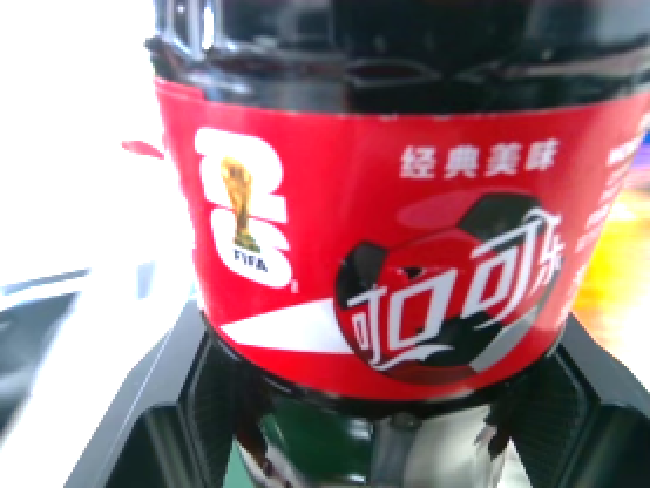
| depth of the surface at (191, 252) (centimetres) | 6 |
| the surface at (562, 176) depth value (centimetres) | 5 |
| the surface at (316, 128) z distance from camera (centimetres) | 4 |
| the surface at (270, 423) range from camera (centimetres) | 6 |
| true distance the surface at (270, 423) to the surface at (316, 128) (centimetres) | 5 |
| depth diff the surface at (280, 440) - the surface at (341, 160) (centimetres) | 2 |
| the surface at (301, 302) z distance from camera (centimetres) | 5 |
